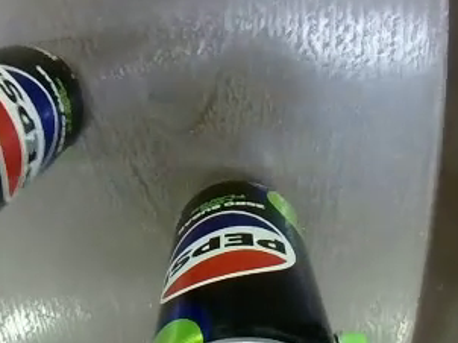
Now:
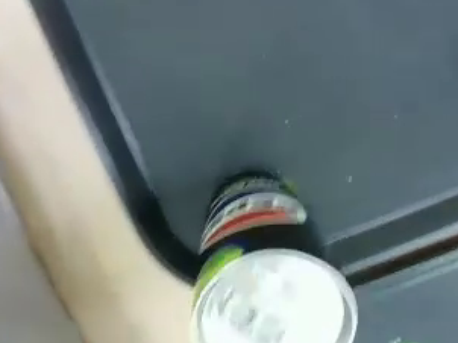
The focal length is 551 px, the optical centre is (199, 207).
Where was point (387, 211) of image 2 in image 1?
out of view
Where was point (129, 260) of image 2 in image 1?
out of view
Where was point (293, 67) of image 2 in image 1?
out of view
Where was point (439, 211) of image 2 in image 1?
out of view
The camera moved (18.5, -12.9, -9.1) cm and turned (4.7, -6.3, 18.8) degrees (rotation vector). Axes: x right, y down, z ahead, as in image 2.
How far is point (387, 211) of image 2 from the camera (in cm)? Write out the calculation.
Match in image 1: out of view, so can't triangulate
Estimated depth ~ 27.4 cm
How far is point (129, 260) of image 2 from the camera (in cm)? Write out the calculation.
Match in image 1: out of view, so can't triangulate
Estimated depth ~ 29.2 cm
